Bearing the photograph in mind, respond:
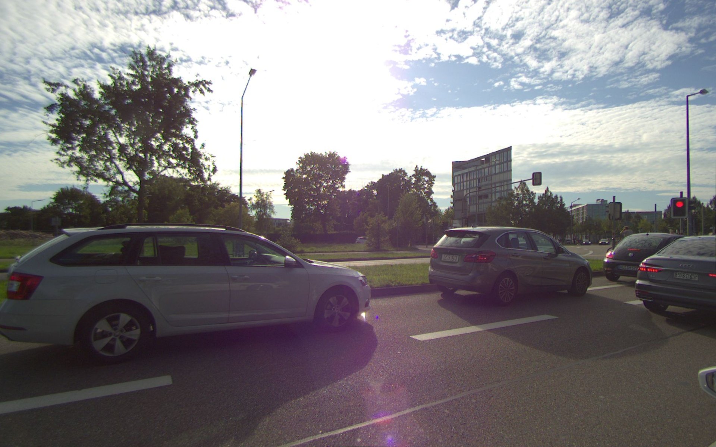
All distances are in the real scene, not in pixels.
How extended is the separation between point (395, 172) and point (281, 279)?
244ft

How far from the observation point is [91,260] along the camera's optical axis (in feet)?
12.6

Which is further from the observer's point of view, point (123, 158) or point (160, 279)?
point (123, 158)

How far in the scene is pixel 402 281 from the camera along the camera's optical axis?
8.91 metres

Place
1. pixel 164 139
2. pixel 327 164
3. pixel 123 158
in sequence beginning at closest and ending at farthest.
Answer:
pixel 123 158 → pixel 164 139 → pixel 327 164

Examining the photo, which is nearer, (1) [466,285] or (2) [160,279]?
(2) [160,279]

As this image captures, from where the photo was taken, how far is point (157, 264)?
419cm

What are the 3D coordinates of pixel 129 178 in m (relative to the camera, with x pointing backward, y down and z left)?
(-20.58, -2.54, 12.97)

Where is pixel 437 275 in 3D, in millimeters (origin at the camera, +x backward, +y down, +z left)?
(-7785, 1004, -1619)

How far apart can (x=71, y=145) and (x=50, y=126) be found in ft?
6.53

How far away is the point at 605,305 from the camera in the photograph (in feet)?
23.7

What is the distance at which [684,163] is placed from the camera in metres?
22.3

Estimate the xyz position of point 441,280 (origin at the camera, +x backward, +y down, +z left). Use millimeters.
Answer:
(-7831, 1114, -1723)

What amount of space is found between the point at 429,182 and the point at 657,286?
7161cm

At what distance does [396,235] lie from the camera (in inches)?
1645

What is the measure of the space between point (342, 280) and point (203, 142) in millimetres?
20674

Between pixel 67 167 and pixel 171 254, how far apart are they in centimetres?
1907

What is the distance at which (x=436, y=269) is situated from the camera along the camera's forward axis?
7.90 metres

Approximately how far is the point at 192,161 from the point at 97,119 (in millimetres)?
4495

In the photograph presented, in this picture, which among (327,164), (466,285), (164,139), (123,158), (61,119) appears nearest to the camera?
(466,285)

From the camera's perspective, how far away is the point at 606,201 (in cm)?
2073

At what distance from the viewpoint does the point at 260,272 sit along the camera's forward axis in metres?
4.75

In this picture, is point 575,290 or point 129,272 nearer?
point 129,272
